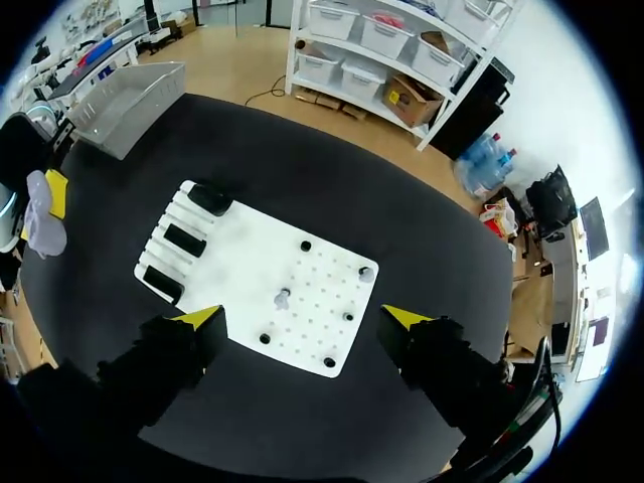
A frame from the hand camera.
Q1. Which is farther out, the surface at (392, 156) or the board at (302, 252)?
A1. surface at (392, 156)

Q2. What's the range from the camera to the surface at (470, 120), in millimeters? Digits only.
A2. 1048

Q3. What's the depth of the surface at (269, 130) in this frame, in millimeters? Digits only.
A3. 324

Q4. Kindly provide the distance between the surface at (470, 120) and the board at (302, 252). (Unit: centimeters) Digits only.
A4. 166.1

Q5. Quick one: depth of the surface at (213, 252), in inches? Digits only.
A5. 9.6

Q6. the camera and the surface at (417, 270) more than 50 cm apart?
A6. No.

